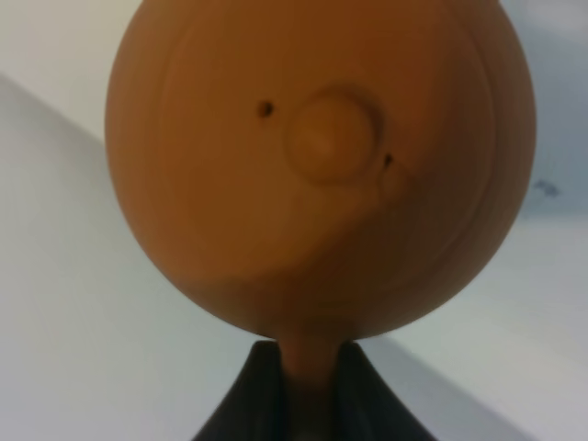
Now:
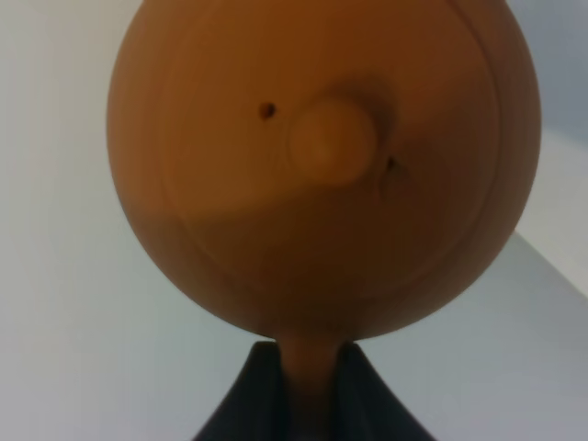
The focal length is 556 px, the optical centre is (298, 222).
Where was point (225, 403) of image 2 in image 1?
on the gripper
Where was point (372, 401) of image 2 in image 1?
on the gripper
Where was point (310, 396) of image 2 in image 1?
moved
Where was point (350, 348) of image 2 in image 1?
on the gripper
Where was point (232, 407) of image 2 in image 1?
on the gripper
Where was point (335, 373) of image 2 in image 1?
on the gripper
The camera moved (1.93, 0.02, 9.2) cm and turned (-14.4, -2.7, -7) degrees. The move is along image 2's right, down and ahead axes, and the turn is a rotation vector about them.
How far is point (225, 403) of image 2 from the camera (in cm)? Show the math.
Same point in image 1: it moves with the camera, so can't triangulate
Depth by eye ≈ 9.3 cm
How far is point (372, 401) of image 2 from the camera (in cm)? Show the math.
Same point in image 1: it moves with the camera, so can't triangulate
Depth by eye ≈ 9.3 cm
